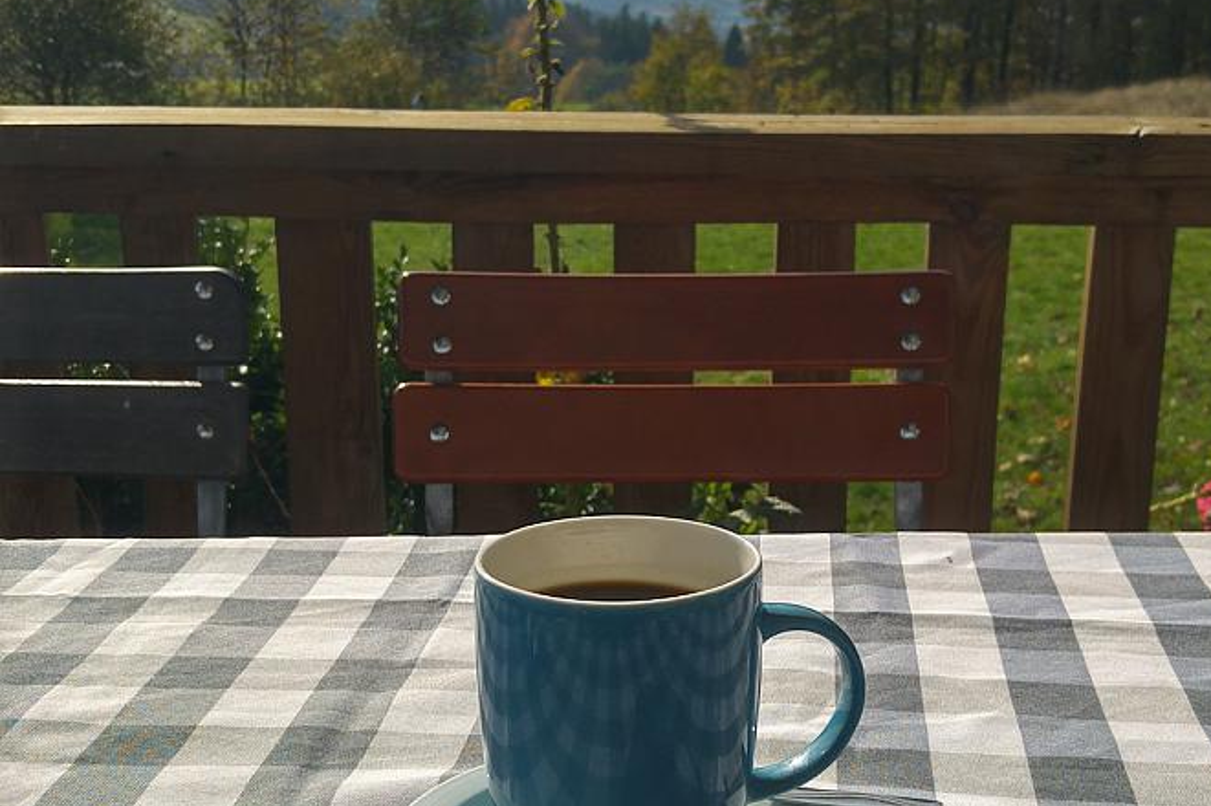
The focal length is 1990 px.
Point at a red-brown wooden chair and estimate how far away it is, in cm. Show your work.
Location: (671, 409)
Edges: (398, 391), (946, 358)
Apparent size = √((946 - 398)² + (391 - 358)²) = 549 px
Physical size ≈ 37.3 cm
Depth = focal length · physical size / apparent size = 1990 · 37.3 / 549 = 135.2 cm
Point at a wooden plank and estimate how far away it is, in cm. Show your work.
Location: (665, 431)
Edges: (398, 431), (942, 431)
Apparent size = 942 - 398 = 544 px
Physical size ≈ 36.4 cm
Depth = focal length · physical size / apparent size = 1990 · 36.4 / 544 = 133.2 cm
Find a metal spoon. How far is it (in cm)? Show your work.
Location: (861, 797)
Edges: (777, 795), (938, 803)
Apparent size = √((938 - 777)² + (803 - 795)²) = 161 px
Physical size ≈ 6.1 cm
Depth = focal length · physical size / apparent size = 1990 · 6.1 / 161 = 75.4 cm
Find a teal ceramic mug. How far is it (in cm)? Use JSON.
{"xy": [632, 704], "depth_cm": 62.9}
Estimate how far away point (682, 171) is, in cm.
179.7
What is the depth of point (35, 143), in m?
1.819
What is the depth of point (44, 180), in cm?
185.0
